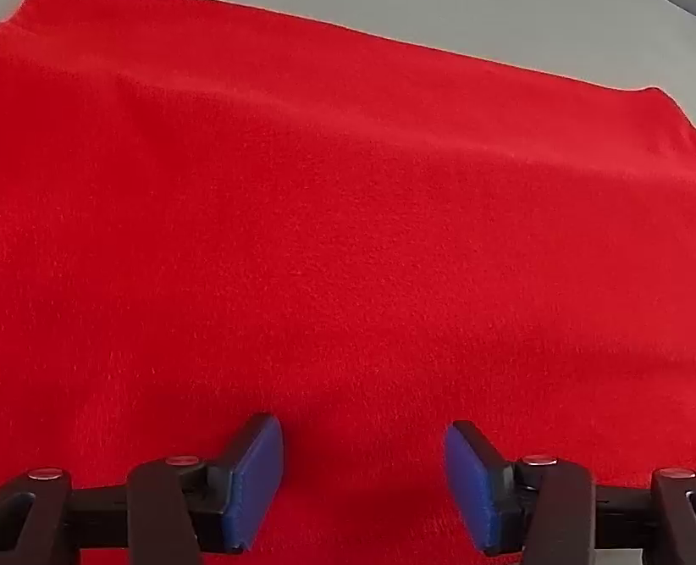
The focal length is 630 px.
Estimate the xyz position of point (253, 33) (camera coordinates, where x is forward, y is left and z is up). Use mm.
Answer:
(280, 45, 118)

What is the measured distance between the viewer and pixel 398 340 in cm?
18.0

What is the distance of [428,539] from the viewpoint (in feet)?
0.508

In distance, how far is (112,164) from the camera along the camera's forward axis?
0.182m

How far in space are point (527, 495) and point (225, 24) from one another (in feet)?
0.843

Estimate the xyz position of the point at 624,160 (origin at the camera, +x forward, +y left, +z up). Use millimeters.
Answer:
(291, -139, 62)

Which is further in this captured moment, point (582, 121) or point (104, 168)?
point (582, 121)

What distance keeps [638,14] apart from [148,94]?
1.458 feet

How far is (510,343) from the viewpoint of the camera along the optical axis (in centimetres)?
19.2

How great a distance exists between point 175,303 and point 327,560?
7.8 cm

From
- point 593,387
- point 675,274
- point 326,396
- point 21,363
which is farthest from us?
point 675,274

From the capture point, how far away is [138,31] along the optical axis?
10.07 inches

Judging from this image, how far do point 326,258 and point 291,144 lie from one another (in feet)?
0.159

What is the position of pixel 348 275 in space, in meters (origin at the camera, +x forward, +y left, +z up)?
(0.191, 0.000, 0.002)

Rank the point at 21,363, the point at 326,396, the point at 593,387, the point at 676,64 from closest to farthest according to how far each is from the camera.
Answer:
the point at 21,363, the point at 326,396, the point at 593,387, the point at 676,64

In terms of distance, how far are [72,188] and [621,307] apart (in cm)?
19.5

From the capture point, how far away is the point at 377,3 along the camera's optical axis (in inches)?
13.25

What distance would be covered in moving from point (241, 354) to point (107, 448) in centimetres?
4.3

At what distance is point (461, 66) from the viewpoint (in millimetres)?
318

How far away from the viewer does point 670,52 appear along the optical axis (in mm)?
448

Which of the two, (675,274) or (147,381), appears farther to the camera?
(675,274)

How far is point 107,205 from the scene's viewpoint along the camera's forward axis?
17.4 cm

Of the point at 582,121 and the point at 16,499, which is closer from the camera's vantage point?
the point at 16,499
